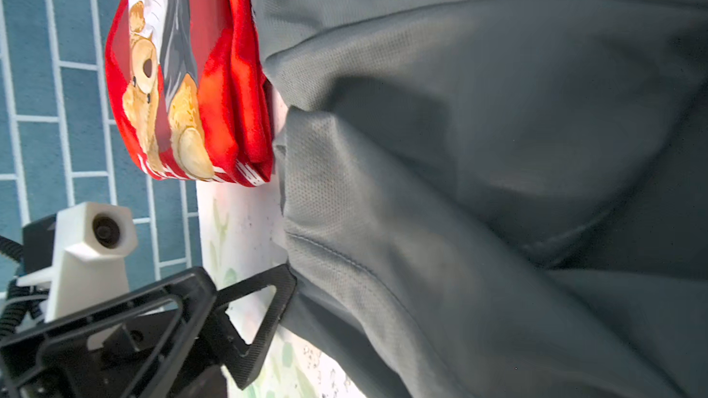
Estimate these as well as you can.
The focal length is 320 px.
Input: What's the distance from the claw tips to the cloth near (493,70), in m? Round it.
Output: 0.09
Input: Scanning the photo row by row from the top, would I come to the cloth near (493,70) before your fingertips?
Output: yes
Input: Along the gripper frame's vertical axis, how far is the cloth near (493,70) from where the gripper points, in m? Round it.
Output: 0.07 up
